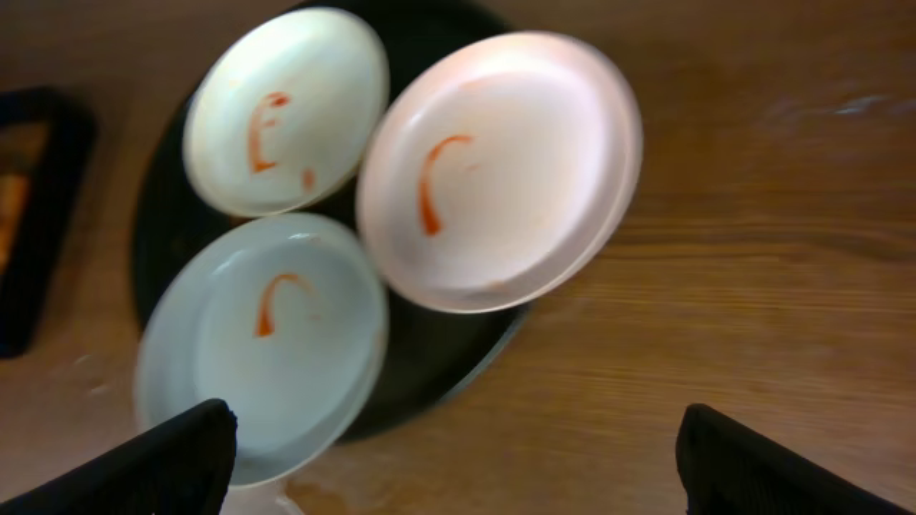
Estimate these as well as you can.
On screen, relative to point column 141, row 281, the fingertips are lower.
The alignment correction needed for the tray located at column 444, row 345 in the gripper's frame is 0.7 centimeters left and 10.8 centimeters down.
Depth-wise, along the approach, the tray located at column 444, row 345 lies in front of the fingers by 18.0 centimeters.
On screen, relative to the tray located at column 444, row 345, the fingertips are lower.
